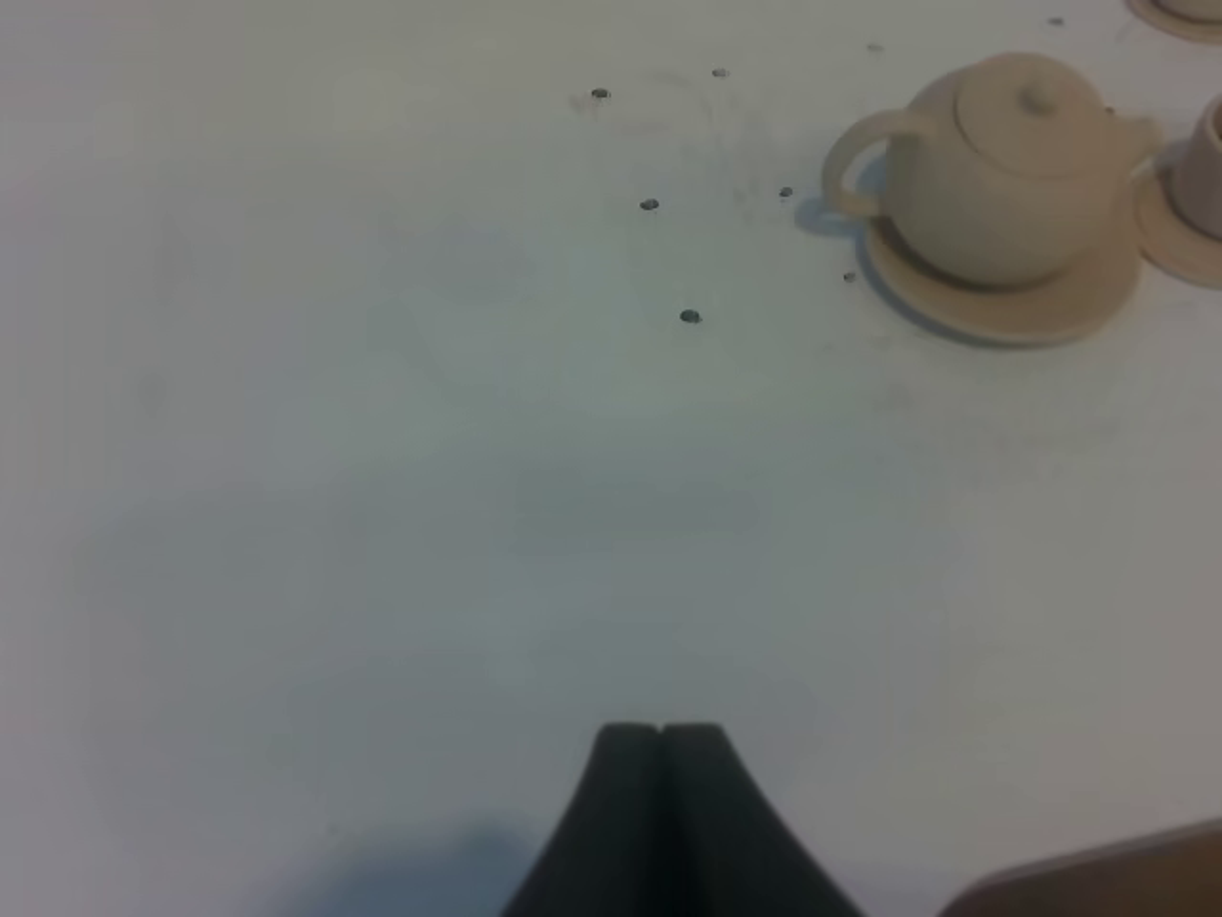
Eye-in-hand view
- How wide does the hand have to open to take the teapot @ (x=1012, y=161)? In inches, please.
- Something like 3.2 in.
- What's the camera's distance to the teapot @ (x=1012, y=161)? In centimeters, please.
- It's roughly 40.8 cm from the lens.
